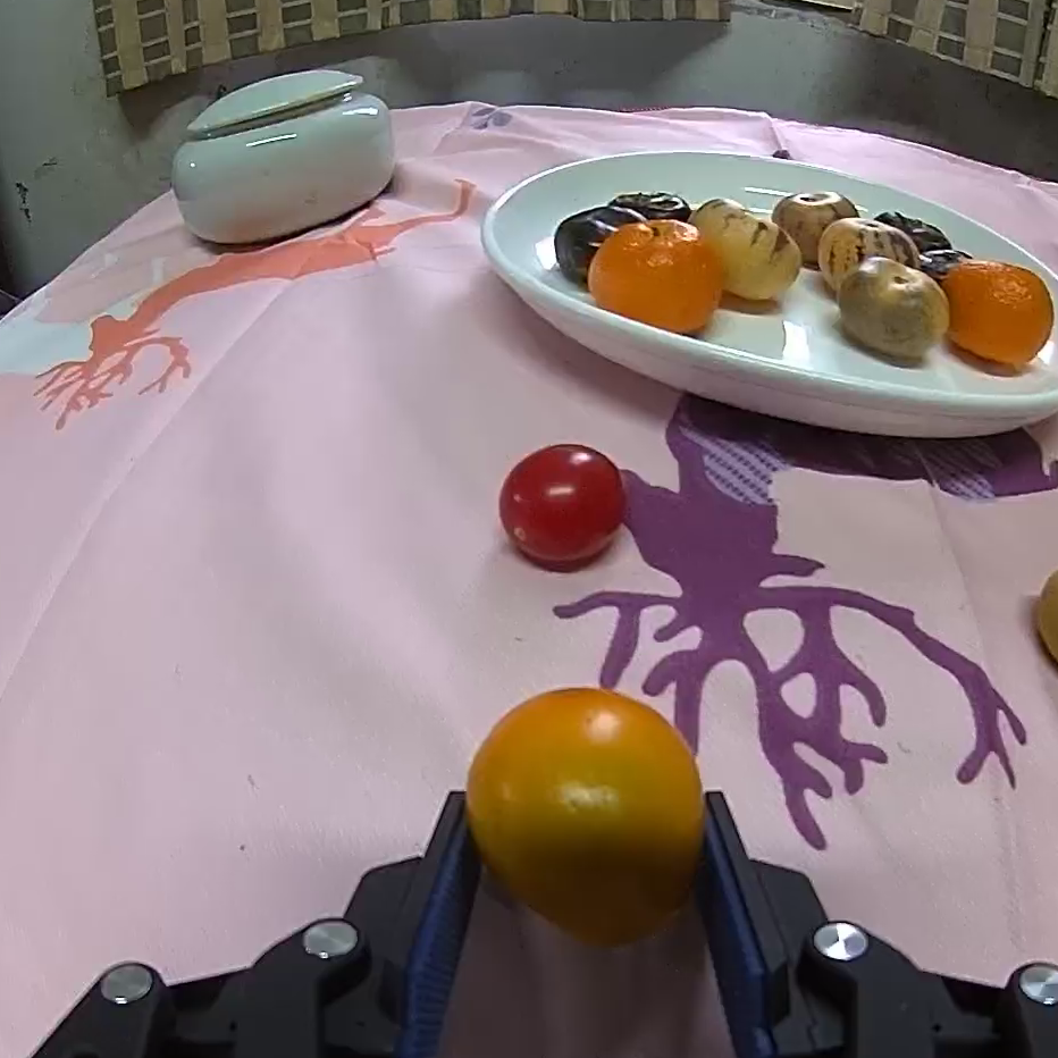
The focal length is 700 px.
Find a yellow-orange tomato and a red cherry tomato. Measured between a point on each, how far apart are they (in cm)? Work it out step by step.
Yellow-orange tomato: pixel (585, 789), depth ≈ 9.8 cm
Red cherry tomato: pixel (560, 496), depth ≈ 15.7 cm
Gap across the image ≈ 5.3 cm
Depth gap = 15.7 - 9.8 = 5.9 cm
Distance = sqrt(gap across the image^2 + depth gap^2) = sqrt(5.3^2 + 5.9^2) = 7.9 cm
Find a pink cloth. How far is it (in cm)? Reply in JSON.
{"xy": [157, 635], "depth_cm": 15.5}
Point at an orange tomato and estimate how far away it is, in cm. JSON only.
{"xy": [654, 271], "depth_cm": 20.2}
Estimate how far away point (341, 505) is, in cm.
18.2
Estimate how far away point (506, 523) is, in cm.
16.3
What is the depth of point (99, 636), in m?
0.15
